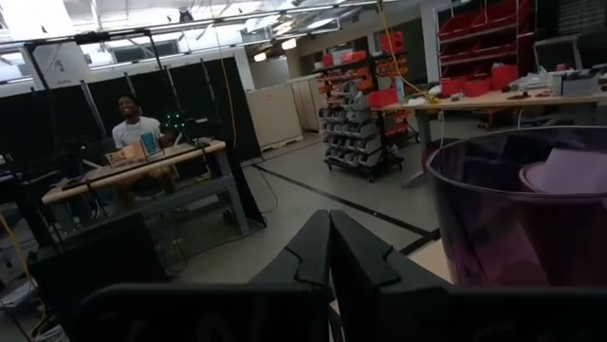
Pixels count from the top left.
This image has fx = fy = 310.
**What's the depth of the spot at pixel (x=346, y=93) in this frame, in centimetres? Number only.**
305.4

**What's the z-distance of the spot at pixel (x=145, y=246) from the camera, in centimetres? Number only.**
201.9

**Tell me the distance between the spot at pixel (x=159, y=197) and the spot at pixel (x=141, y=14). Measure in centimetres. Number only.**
297.2

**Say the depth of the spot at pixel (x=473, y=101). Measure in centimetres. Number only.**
204.3

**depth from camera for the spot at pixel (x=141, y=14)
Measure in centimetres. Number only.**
408.4

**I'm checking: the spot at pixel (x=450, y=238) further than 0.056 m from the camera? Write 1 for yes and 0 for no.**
1

